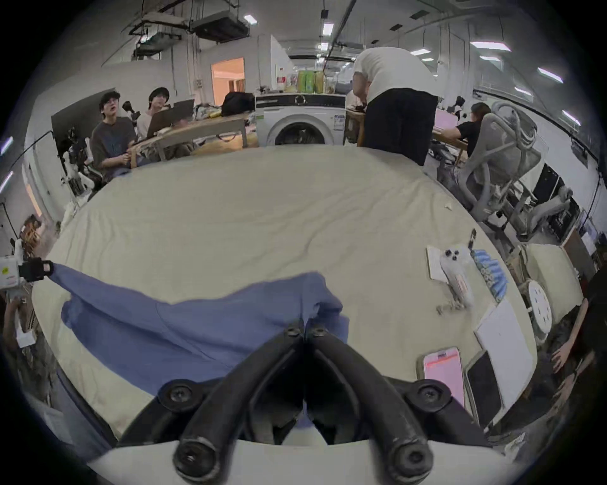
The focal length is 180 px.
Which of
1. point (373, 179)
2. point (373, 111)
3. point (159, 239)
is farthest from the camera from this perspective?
point (373, 111)

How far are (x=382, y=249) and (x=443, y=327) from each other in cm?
18.3

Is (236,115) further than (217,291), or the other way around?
(236,115)

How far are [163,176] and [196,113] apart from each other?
77.0 cm

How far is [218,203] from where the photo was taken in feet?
1.424

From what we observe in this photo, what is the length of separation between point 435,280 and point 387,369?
0.189 meters

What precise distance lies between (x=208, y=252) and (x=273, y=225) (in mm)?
142

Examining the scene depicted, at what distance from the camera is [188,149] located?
1344mm

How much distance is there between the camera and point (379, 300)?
0.830 feet

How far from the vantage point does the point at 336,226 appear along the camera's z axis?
14.48 inches

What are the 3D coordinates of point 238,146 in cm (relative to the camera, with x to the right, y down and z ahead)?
(-52.9, -78.7, 126.5)

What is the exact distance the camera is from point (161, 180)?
0.594 m

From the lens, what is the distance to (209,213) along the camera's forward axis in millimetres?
403

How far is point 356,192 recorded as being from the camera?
1.544 ft

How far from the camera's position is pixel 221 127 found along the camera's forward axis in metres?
0.958

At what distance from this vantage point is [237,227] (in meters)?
0.365

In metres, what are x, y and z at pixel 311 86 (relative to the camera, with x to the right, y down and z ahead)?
(0.052, -0.964, 0.831)

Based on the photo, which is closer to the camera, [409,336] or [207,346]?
[207,346]

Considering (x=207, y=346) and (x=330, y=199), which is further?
(x=330, y=199)

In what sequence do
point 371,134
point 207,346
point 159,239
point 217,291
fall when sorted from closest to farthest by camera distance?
1. point 207,346
2. point 217,291
3. point 159,239
4. point 371,134

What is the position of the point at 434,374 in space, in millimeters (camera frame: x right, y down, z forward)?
(181, 182, 159)

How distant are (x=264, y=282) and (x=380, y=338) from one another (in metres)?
0.191

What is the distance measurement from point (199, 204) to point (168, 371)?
411 millimetres
